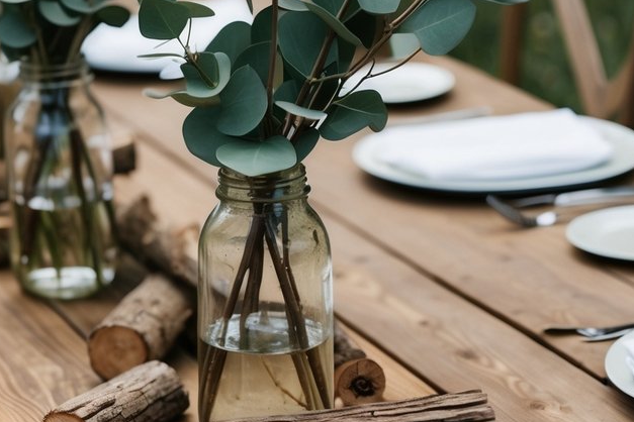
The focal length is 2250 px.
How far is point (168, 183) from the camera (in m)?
2.006
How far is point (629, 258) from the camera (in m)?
1.802
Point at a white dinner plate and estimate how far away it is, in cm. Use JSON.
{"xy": [535, 183], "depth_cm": 195.1}
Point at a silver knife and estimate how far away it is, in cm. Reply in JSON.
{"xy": [593, 194], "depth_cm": 194.0}
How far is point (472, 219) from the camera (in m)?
1.923
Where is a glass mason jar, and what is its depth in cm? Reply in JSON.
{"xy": [264, 300], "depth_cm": 152.5}
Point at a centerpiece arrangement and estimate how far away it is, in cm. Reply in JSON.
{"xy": [332, 11], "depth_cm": 152.7}
